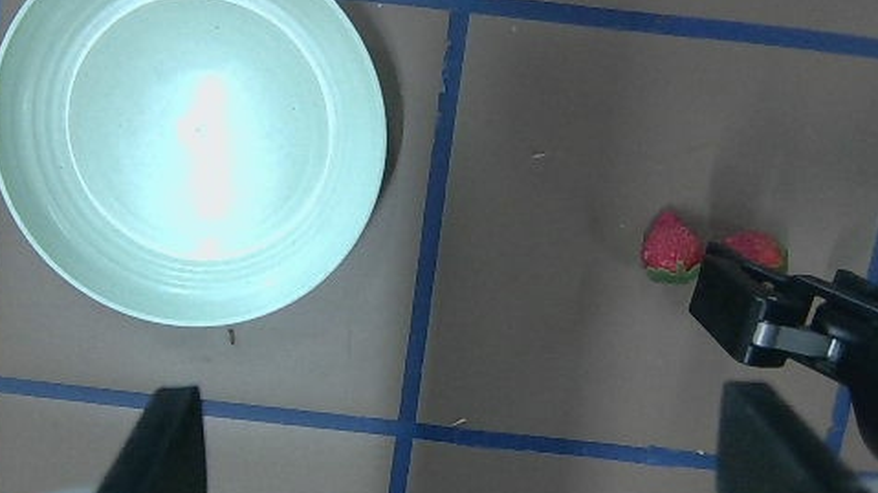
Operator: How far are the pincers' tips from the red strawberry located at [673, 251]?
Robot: Looks like 0.302 m.
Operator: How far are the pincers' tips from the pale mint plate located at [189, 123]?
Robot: Looks like 0.316 m.
